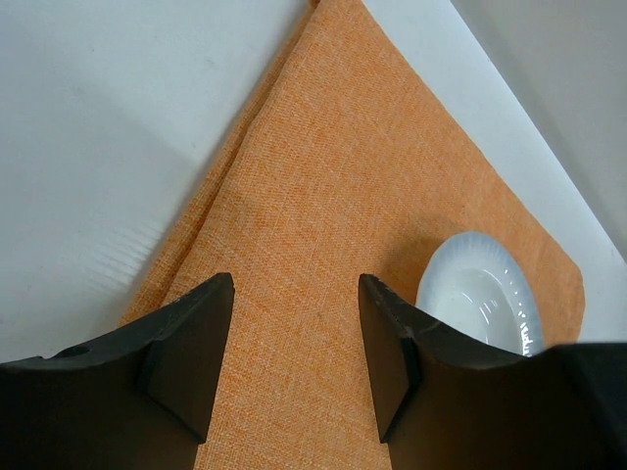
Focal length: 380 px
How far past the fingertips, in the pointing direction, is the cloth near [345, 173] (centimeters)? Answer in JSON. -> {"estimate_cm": 11.9}
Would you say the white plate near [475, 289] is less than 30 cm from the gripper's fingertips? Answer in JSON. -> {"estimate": true}
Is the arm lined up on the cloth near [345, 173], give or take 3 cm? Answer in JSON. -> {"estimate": false}
